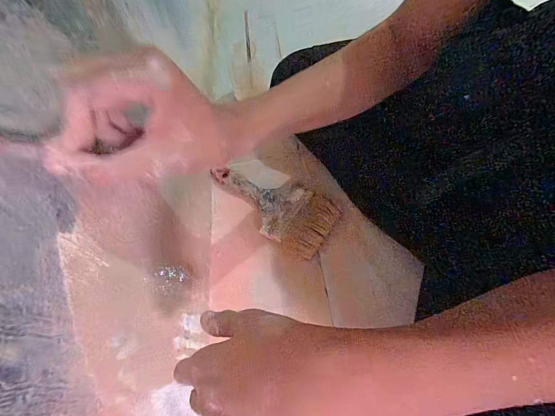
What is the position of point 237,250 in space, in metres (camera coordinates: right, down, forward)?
(-0.061, 0.066, 0.457)

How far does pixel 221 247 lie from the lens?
457mm

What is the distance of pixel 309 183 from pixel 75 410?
0.371 m

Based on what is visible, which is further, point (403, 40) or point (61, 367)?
point (403, 40)

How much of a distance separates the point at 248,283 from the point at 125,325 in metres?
0.220

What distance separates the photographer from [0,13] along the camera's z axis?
0.526ft

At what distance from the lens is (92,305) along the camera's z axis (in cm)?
20.0

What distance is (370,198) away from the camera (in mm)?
425

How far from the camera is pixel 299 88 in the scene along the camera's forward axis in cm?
29.2

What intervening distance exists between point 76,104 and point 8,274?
0.090 meters

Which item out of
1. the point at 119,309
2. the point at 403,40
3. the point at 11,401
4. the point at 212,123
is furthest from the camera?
the point at 403,40

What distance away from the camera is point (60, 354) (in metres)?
0.170

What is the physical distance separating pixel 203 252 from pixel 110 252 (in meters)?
0.229

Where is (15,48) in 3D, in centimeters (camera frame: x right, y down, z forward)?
(-14.4, -8.8, 16.5)

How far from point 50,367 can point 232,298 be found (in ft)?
0.900

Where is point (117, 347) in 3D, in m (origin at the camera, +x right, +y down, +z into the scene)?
(-0.116, 0.101, 0.217)

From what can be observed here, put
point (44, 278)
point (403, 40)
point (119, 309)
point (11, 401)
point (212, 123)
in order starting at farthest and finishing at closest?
point (403, 40) → point (119, 309) → point (212, 123) → point (44, 278) → point (11, 401)

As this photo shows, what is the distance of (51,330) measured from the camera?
0.546 feet

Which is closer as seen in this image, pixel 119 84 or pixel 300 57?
pixel 119 84

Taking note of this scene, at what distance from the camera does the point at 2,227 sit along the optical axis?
0.145 metres

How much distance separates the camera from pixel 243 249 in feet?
1.506

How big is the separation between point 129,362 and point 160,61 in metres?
0.214
